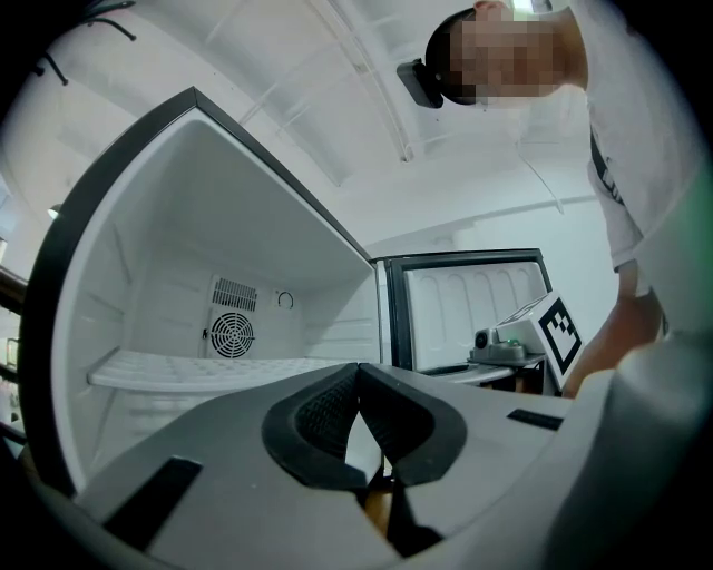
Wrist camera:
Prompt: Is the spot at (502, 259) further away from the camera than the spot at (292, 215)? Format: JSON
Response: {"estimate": true}

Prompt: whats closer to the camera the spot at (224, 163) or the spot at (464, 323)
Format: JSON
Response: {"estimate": "spot at (224, 163)"}

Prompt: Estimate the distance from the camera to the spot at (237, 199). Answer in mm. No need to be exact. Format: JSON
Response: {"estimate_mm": 170}

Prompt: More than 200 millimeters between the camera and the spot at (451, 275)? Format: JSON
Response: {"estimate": true}

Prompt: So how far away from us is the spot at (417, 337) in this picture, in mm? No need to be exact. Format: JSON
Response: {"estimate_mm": 325}

